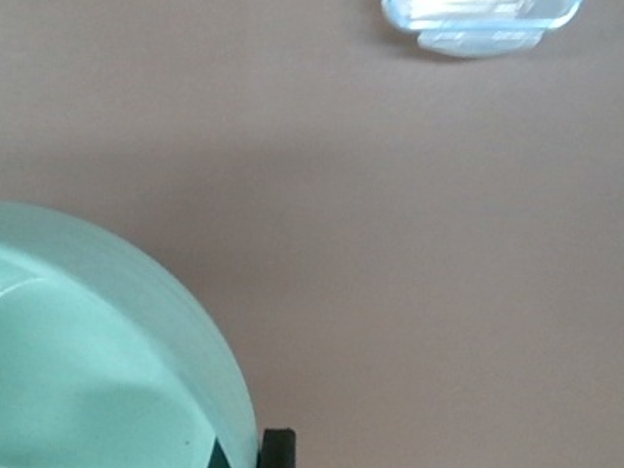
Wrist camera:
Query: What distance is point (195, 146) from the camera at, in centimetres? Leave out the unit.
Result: 54.9
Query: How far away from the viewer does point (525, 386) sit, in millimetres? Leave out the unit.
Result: 576
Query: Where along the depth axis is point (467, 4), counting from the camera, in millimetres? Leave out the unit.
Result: 457
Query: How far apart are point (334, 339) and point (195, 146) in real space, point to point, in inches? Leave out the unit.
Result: 8.0
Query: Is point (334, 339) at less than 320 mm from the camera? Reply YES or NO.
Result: NO
